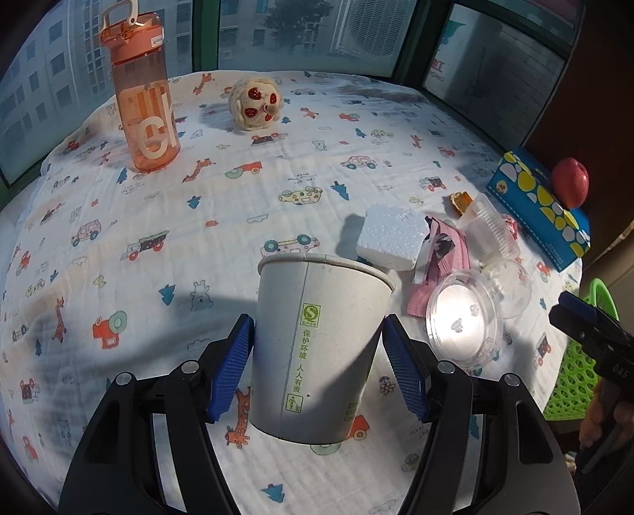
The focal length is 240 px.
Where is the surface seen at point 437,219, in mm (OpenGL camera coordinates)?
(136, 43, -257)

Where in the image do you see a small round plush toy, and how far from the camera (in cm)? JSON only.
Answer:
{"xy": [256, 103], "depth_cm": 28.6}

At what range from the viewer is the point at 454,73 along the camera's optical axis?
65.7cm

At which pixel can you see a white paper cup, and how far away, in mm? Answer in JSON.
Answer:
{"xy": [317, 349], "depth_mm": 92}

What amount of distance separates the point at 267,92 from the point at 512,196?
43.1 cm

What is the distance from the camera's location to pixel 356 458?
0.433 feet

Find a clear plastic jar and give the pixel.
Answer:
[468,317]

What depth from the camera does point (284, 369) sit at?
90mm

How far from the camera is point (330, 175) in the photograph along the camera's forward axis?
0.965 feet

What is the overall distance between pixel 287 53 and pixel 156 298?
23.04 inches

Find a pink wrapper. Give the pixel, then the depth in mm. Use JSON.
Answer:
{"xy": [440, 262], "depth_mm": 204}

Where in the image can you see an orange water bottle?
(145, 95)

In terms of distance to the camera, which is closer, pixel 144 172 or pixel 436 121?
pixel 144 172

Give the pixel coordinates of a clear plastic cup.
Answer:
[489,230]

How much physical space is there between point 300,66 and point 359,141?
0.339m

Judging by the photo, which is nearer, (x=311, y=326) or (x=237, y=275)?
(x=311, y=326)

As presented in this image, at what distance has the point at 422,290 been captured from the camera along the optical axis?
20.9cm

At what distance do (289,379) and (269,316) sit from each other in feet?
0.092

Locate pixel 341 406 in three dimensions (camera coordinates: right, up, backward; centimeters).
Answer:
(1.0, -6.5, -9.1)

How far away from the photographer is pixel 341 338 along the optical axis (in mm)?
95

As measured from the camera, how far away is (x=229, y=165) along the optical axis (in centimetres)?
27.9

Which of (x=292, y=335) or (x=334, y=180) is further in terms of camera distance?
(x=334, y=180)

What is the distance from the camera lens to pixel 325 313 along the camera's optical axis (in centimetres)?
9.6
